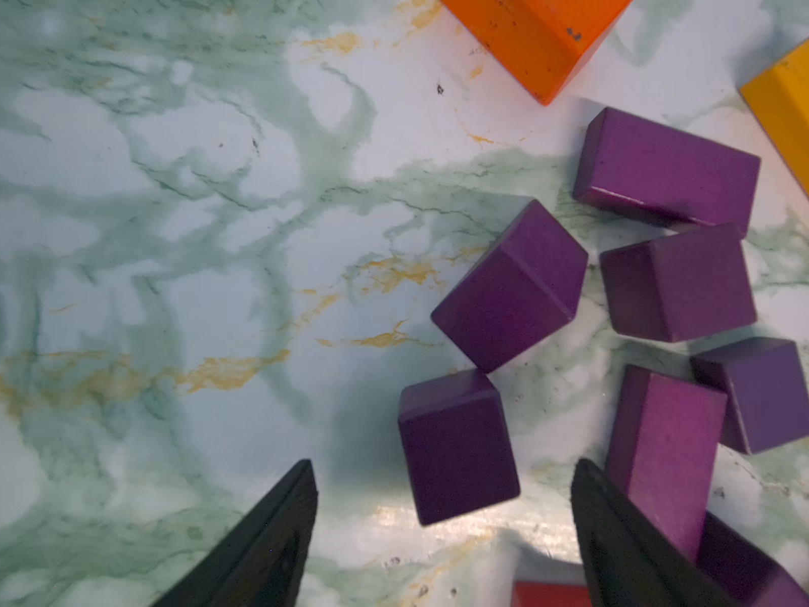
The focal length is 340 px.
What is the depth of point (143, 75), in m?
0.120
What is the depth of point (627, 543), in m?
0.068
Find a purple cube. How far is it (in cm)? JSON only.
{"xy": [461, 437], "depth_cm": 9.6}
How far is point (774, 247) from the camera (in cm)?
13.7
